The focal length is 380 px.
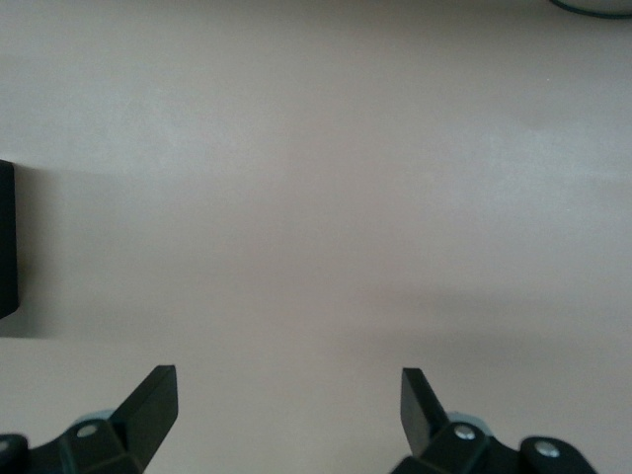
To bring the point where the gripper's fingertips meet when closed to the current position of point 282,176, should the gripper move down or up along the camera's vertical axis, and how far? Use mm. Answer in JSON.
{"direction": "up", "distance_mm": 150}

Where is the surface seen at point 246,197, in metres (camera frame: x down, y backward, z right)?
(-0.060, -0.554, -0.104)

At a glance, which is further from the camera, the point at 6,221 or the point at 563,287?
the point at 563,287

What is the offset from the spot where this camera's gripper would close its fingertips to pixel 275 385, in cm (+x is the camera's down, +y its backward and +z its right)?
(16.6, -42.0, -5.6)

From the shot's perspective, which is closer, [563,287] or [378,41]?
[378,41]

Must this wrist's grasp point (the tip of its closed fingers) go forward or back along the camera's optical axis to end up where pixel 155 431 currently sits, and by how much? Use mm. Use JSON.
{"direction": "back", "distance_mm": 30}

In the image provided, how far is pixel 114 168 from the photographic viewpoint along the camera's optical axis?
0.546 m

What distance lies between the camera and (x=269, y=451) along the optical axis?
59.5cm

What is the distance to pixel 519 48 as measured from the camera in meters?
0.541

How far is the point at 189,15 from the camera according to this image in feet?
1.731

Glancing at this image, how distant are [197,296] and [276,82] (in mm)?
332

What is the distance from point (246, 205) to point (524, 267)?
42.6 centimetres

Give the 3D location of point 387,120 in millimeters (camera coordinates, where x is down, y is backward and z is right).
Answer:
(-169, -548, 99)

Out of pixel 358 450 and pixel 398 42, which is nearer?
pixel 398 42

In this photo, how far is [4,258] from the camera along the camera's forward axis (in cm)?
53.1

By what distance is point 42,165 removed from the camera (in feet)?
1.784

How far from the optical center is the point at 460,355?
585 mm

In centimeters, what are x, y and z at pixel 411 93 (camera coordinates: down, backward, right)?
(-20.8, -54.4, 13.3)

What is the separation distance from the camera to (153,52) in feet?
1.744

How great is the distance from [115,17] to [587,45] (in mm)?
668

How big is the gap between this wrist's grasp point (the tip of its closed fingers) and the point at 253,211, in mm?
413

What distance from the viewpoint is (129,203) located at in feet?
1.810

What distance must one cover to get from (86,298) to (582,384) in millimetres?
773

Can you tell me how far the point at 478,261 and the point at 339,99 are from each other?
31.5cm

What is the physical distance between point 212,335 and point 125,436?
1.556ft
